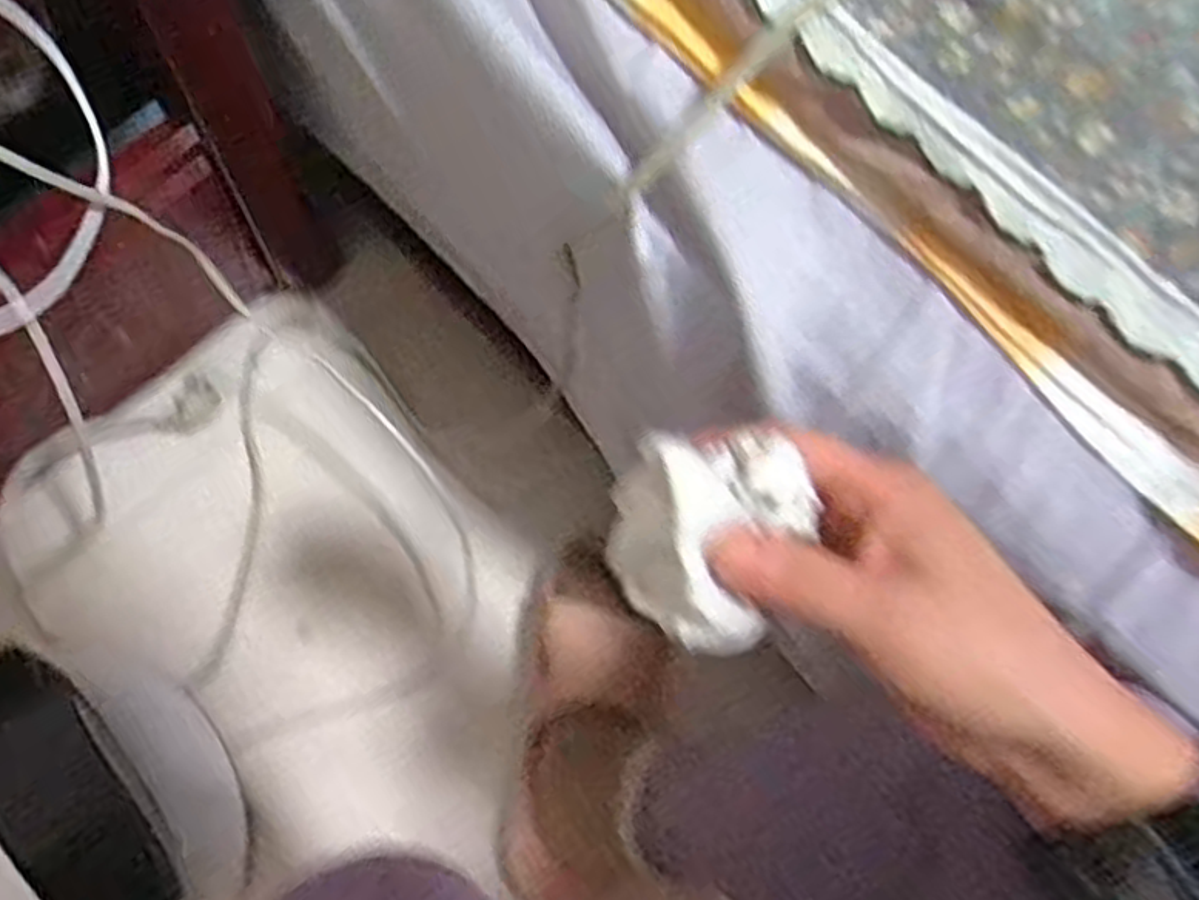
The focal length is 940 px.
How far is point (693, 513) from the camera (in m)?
0.305
